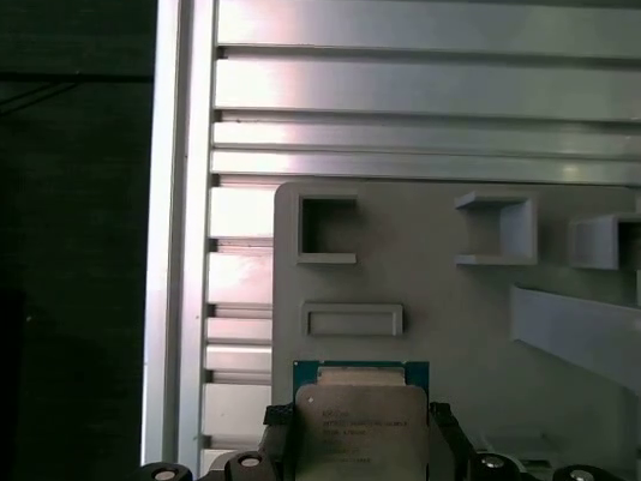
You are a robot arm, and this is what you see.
From this vantage point, how far off is point x=60, y=328?
114.2 centimeters

Distance, point x=27, y=4 to the cpu @ x=358, y=450?
143.8 centimeters

Estimate the true distance between point x=60, y=328 and the grey tray @ x=466, y=318.
112.6 centimeters

How far into the scene is the cpu @ x=358, y=450, counting from the camera?
15.1 centimeters

